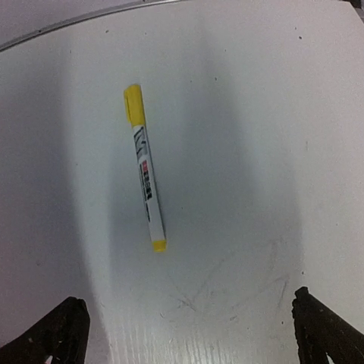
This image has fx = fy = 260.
far object the spot at pixel [338, 351] vs the marker located at [145, 170] - the marker located at [145, 170]
depth order the spot at pixel [212, 193] vs the spot at pixel [345, 339] - farther - the spot at pixel [212, 193]
the spot at pixel [100, 218] to the spot at pixel [212, 193] dist - 3.6 in
depth of the spot at pixel [298, 98] - 8.2 in
